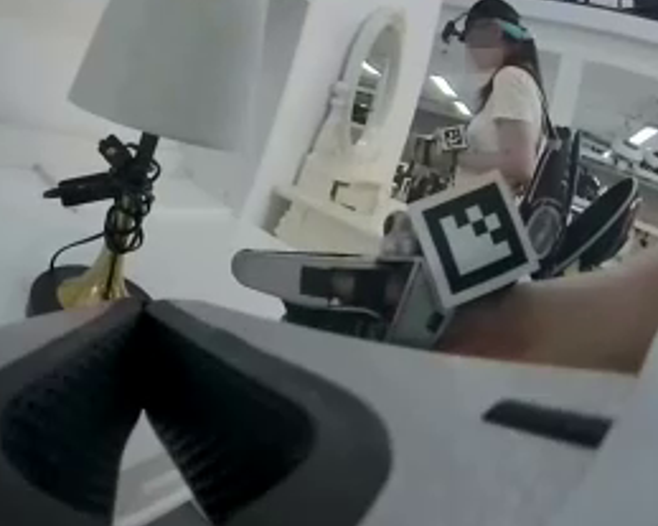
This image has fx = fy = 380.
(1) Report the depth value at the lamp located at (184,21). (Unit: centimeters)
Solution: Around 20.7 centimetres.
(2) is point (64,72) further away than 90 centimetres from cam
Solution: No.
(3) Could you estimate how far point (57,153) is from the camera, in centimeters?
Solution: The depth is 58.5 centimetres.
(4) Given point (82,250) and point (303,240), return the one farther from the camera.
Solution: Point (303,240), I'd say.
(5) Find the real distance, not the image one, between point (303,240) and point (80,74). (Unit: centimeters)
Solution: It's about 117.7 centimetres.
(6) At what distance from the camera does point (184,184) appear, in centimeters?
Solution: Close to 84.4 centimetres.
